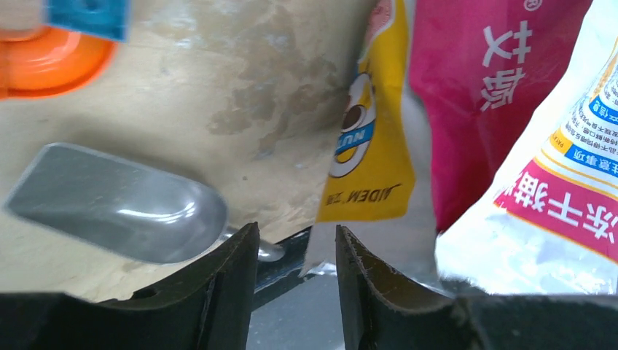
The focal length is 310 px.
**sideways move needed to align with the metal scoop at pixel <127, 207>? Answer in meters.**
left by 0.142 m

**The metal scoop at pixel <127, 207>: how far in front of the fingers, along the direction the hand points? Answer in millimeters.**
69 mm

